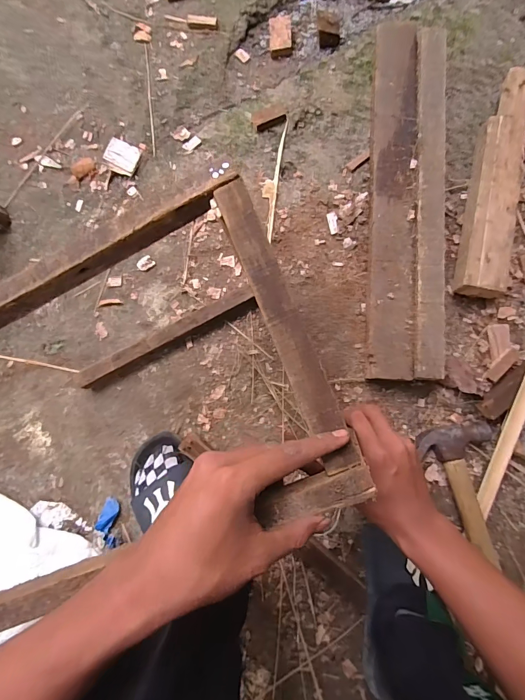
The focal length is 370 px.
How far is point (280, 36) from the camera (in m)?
0.673
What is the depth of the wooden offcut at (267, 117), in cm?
63.2
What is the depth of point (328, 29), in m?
0.649
